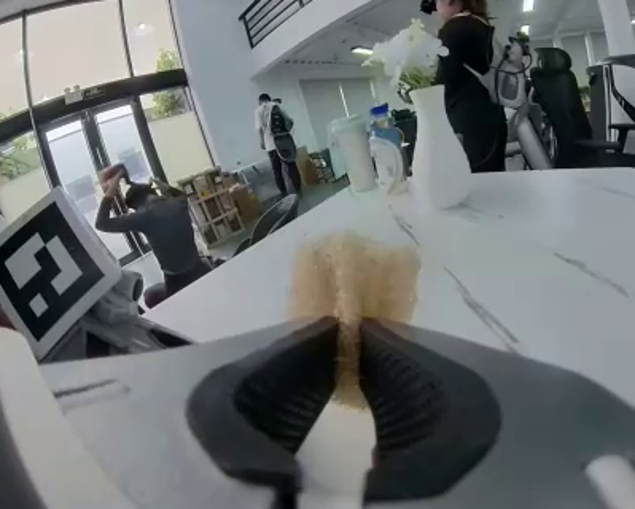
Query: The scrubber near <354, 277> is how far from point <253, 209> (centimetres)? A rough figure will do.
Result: Roughly 391 cm
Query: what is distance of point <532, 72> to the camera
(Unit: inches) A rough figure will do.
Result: Roughly 31 in
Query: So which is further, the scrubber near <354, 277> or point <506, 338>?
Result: Point <506, 338>
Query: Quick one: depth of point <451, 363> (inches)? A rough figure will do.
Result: Roughly 3 in
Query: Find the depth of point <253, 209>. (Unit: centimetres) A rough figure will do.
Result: Roughly 381 cm
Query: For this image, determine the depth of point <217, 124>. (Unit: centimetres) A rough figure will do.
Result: Roughly 381 cm
